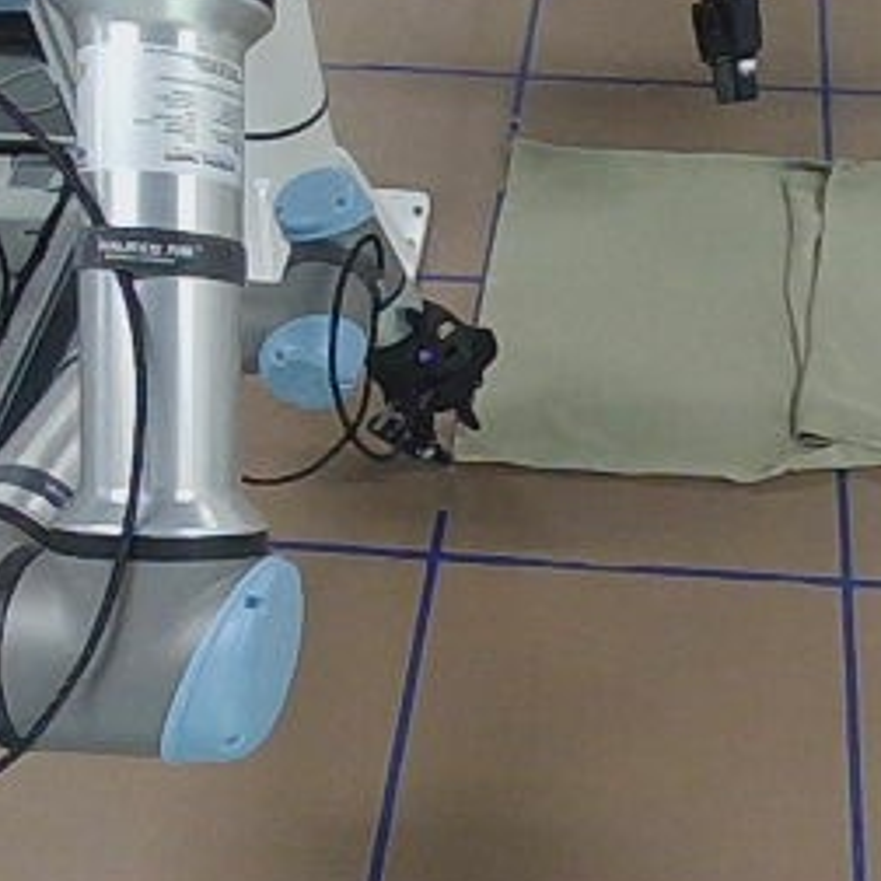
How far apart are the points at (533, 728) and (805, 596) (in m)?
0.293
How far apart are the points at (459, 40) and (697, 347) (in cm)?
67.3
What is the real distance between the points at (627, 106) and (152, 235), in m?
1.154
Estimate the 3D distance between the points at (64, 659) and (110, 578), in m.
0.050
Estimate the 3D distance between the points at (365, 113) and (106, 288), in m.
1.096
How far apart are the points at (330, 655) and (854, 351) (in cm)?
65.4
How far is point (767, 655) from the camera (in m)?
1.189
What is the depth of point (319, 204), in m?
1.033
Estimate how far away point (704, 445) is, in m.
1.334
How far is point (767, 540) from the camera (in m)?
1.264
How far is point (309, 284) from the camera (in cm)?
101.1
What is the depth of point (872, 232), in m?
1.524
